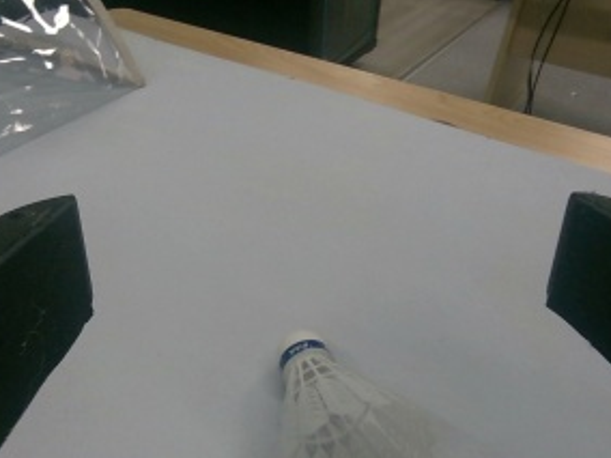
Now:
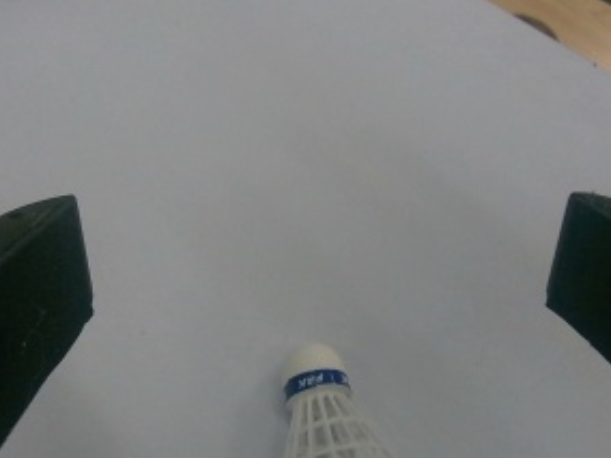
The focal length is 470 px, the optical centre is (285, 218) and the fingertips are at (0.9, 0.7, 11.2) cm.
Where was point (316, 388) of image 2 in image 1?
[302, 353]
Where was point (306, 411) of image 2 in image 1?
[296, 374]
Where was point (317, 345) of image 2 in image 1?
[303, 335]
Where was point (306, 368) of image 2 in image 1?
[292, 343]
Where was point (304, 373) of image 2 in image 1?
[290, 346]
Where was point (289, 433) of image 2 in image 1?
[285, 403]
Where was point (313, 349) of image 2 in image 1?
[300, 331]
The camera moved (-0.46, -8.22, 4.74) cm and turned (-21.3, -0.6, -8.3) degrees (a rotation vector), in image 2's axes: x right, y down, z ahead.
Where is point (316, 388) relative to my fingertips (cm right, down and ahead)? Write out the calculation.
Match in image 1: (302, 353)
Lens distortion: small
Without the rotation = (302, 353) rotated by (21.3, 0.6, 8.3) degrees = (300, 177)
Shift in y = 177 - 388 = -211 px
Pixels from centre = 177 - 218 = -41 px
Depth = (focal length · move down - pixels from centre · move ahead) / shift = (470 · (-8.22) - (-41) · 4.74) / (-211) = (-3863.4 - (-194.34)) / (-211) = -3669.06 / (-211) = 17.4 cm
Right of the camera = (x - centre x) · depth / focal length = (316 - 285) · 17.4 / 470 = 1.1 cm
Down from the camera = (y - centre y) · depth / focal length = (388 - 218) · 17.4 / 470 = 6.3 cm
Offset = (right, down, depth) - fingertips = (1.1, 6.3, 17.4) - (0.9, 0.7, 11.2) = (0.2, 5.6, 6.2) cm
Would the fingertips close on that exact spot? no
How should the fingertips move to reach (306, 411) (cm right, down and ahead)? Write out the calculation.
Match in image 1: (296, 374)
Lens distortion: small
Without the rotation = (296, 374) rotated by (21.3, 0.6, 8.3) degrees = (291, 195)
Shift in y = 195 - 411 = -216 px
Pixels from centre = 195 - 218 = -23 px
Depth = (focal length · move down - pixels from centre · move ahead) / shift = (470 · (-8.22) - (-23) · 4.74) / (-216) = (-3863.4 - (-109.02)) / (-216) = -3754.38 / (-216) = 17.4 cm
Right of the camera = (x - centre x) · depth / focal length = (306 - 285) · 17.4 / 470 = 0.8 cm
Down from the camera = (y - centre y) · depth / focal length = (411 - 218) · 17.4 / 470 = 7.1 cm
Offset = (right, down, depth) - fingertips = (0.8, 7.1, 17.4) - (0.9, 0.7, 11.2) = (-0.1, 6.4, 6.2) cm
Would the fingertips close on that exact spot? no
